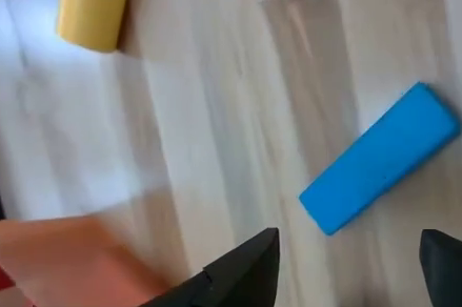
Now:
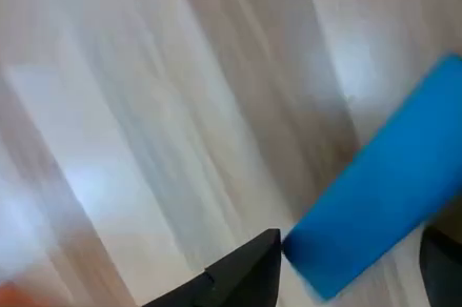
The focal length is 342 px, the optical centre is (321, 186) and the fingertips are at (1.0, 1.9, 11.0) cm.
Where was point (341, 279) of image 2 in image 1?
[335, 220]
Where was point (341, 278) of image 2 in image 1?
[335, 219]
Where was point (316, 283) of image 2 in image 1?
[320, 222]
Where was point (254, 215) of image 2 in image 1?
[285, 177]
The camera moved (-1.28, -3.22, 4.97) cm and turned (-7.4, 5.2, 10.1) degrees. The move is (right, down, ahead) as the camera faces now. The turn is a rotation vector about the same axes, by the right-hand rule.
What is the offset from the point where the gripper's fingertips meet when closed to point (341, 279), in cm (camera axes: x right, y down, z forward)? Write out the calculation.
In image 1: (335, 220)
Lens distortion: small
With the camera's turn undone = (335, 220) rotated by (7.4, -5.2, -10.1) degrees = (306, 176)
Disparity in y = 176 − 279 = -103 px
Pixels from centre = 176 − 186 = -10 px
Depth = (focal length × move down − pixels from centre × move ahead) / disparity = (342 × (-3.22) − (-10) × 4.97) / (-103) = (-1101.24 − (-49.7)) / (-103) = -1051.54 / (-103) = 10.2 cm
Right of the camera = (x − centre x) × depth / focal length = (341 − 321) × 10.2 / 342 = 0.6 cm
Down from the camera = (y − centre y) × depth / focal length = (279 − 186) × 10.2 / 342 = 2.8 cm
From the fingertips = (right, down, depth) − fingertips = (0.6, 2.8, 10.2) − (1.0, 1.9, 11.0) = (-0.4, 0.9, -0.8) cm
If I closed now, would that point be between the fingertips? yes
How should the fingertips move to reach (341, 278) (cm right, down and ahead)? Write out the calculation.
In image 1: (335, 219)
Lens distortion: small
With the camera's turn undone = (335, 219) rotated by (7.4, -5.2, -10.1) degrees = (306, 175)
Disparity in y = 175 − 278 = -103 px
Pixels from centre = 175 − 186 = -11 px
Depth = (focal length × move down − pixels from centre × move ahead) / disparity = (342 × (-3.22) − (-11) × 4.97) / (-103) = (-1101.24 − (-54.67)) / (-103) = -1046.57 / (-103) = 10.2 cm
Right of the camera = (x − centre x) × depth / focal length = (341 − 321) × 10.2 / 342 = 0.6 cm
Down from the camera = (y − centre y) × depth / focal length = (278 − 186) × 10.2 / 342 = 2.7 cm
From the fingertips = (right, down, depth) − fingertips = (0.6, 2.7, 10.2) − (1.0, 1.9, 11.0) = (-0.4, 0.8, -0.8) cm
If I closed now, would that point be between the fingertips? yes
